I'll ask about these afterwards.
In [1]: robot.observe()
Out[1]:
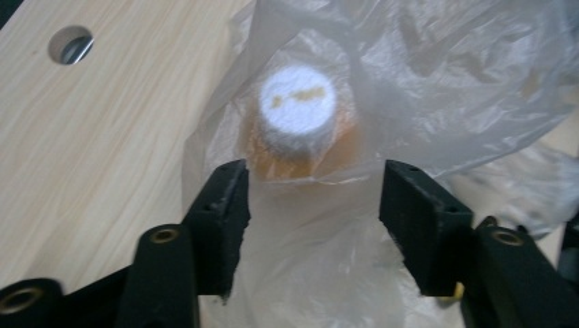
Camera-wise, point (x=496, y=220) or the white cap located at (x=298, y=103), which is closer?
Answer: the white cap located at (x=298, y=103)
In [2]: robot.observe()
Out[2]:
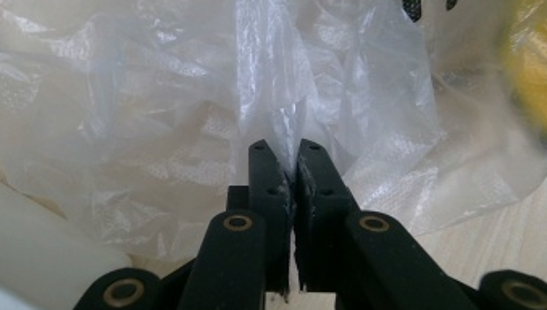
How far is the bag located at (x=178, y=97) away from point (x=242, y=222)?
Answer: 77 mm
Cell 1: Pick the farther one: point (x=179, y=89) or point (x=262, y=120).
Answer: point (x=179, y=89)
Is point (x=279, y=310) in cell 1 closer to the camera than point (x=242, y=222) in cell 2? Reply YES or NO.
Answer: NO
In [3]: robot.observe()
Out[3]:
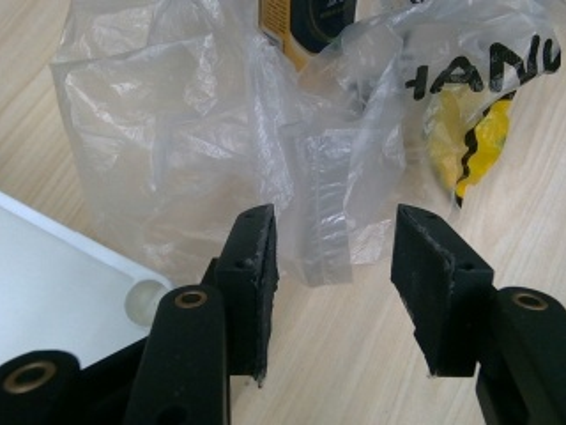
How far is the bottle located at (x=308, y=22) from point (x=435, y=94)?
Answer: 74 mm
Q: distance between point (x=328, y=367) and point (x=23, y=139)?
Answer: 227 mm
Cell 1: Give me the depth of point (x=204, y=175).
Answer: 278 mm
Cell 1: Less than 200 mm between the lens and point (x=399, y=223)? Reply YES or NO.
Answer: YES
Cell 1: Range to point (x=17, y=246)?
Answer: 267 mm
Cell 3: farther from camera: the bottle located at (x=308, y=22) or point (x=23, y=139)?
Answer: point (x=23, y=139)
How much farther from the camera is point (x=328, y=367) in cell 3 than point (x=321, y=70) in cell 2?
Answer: 80 mm
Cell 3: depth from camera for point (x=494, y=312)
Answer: 68 mm
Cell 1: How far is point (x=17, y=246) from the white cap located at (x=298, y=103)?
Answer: 310 mm
